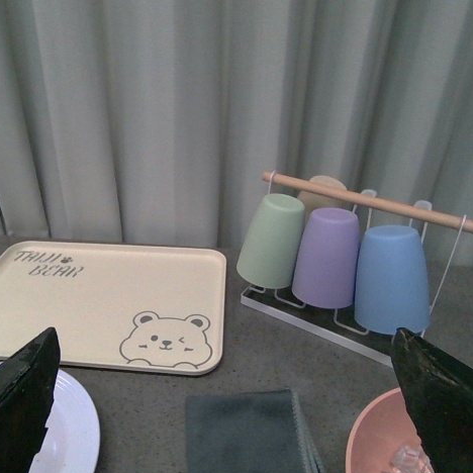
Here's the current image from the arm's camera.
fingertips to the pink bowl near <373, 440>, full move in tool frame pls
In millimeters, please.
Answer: right: 145 mm / down: 228 mm / forward: 127 mm
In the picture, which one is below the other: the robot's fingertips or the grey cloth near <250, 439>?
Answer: the grey cloth near <250, 439>
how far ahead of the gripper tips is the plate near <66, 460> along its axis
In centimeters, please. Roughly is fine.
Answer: 14 cm
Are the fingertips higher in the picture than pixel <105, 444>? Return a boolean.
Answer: true
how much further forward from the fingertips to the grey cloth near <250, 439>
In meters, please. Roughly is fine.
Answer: 0.16 m
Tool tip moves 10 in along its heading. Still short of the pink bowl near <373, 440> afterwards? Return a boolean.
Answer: false
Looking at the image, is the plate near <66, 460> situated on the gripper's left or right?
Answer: left
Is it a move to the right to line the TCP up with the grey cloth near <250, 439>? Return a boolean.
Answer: true
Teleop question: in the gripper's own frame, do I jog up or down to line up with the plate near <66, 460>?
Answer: down
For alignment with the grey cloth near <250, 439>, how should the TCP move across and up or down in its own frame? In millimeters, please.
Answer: right: 54 mm / down: 280 mm
